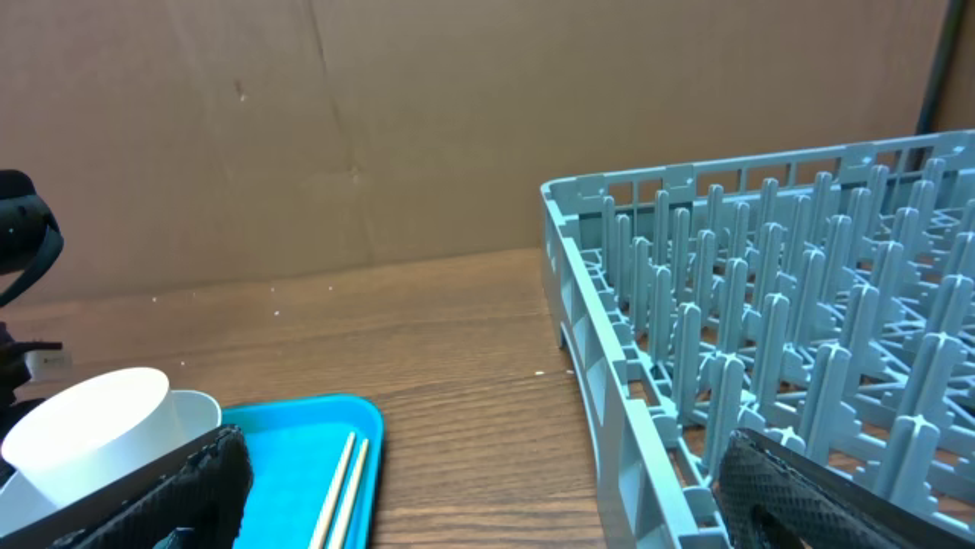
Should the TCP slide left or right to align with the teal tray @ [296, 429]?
left
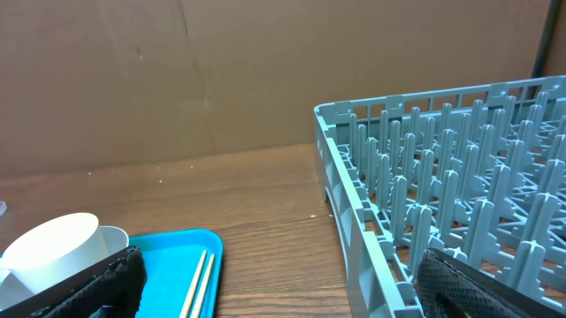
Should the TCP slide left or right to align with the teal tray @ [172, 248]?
left
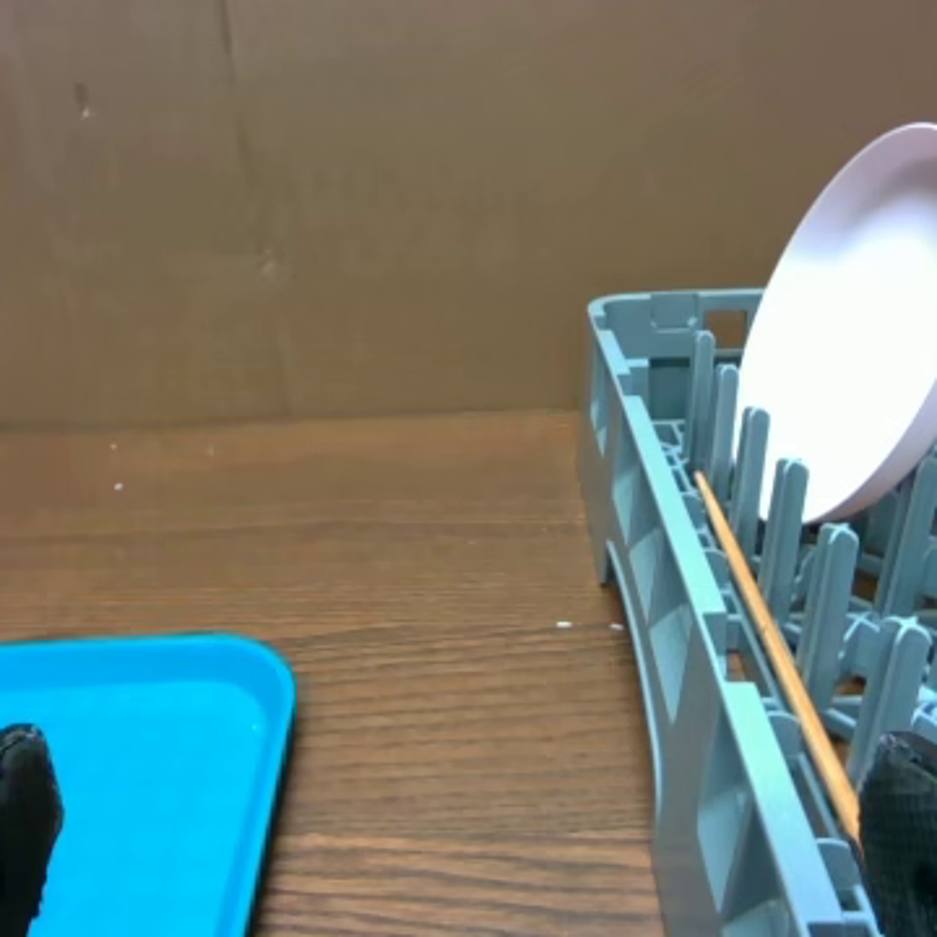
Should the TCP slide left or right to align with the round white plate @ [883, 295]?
right
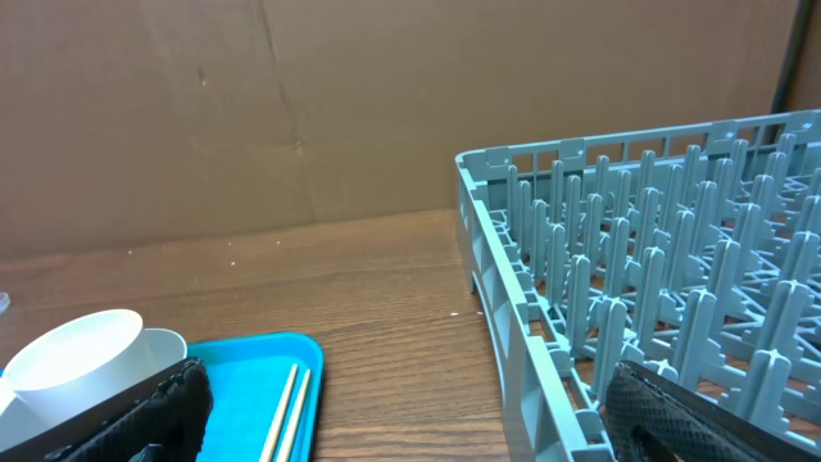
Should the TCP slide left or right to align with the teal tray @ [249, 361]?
left
